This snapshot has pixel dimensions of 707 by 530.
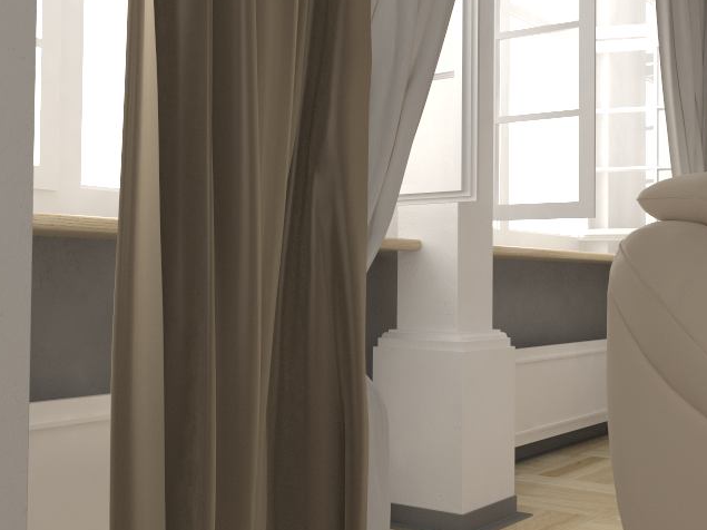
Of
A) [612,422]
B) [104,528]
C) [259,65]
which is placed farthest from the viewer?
[104,528]

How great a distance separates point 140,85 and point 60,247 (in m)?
0.90

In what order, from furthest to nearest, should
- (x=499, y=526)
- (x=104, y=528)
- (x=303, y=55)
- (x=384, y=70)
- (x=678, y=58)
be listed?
(x=678, y=58) > (x=499, y=526) > (x=104, y=528) > (x=384, y=70) > (x=303, y=55)

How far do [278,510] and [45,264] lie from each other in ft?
2.64

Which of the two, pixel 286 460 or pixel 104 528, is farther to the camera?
pixel 104 528

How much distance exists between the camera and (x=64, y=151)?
225cm

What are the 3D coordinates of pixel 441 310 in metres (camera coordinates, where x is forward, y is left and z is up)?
(2.75, -0.25, -0.13)

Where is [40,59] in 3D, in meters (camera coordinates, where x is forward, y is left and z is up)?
(2.19, 0.69, 0.45)

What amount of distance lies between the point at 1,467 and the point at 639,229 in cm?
115

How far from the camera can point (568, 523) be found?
2789 millimetres

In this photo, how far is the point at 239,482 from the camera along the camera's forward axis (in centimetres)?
134

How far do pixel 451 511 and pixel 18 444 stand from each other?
72.4 inches

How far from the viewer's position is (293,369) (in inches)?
63.4

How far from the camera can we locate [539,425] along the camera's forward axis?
3694 mm

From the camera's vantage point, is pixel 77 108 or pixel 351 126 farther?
pixel 77 108

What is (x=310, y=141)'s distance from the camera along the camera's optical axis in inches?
63.5

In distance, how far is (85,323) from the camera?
2.16 metres

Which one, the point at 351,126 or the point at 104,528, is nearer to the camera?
the point at 351,126

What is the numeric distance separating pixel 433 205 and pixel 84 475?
1227 mm

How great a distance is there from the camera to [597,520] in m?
2.83

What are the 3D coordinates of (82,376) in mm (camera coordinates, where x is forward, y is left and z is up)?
(2159, 585, -242)

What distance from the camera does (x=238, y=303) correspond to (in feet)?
4.44

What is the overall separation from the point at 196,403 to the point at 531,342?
8.96 feet
